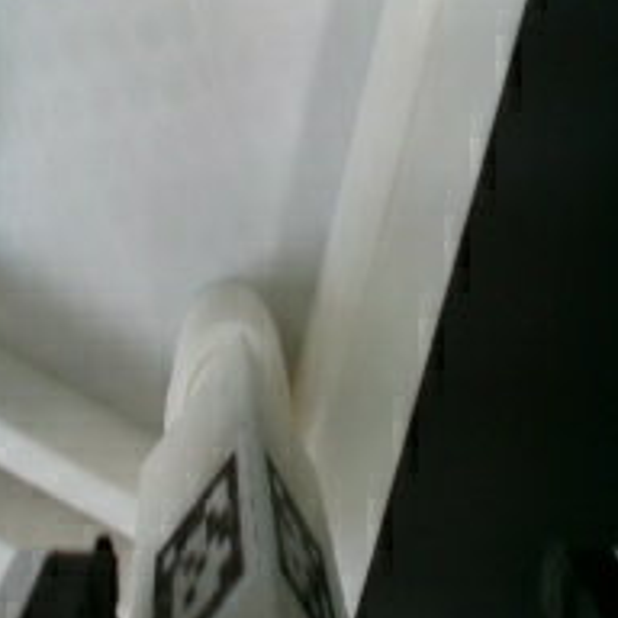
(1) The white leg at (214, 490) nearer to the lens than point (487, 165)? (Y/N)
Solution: Y
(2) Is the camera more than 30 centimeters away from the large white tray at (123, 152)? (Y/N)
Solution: N
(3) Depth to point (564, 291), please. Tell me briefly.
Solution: 17.1 centimeters, roughly.
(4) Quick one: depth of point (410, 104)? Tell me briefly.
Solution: That's 13.0 centimeters.
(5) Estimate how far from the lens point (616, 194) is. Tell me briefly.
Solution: Around 16.9 centimeters.
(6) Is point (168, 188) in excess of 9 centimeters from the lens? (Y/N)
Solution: Y
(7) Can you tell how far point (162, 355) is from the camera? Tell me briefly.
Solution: The depth is 15.3 centimeters.
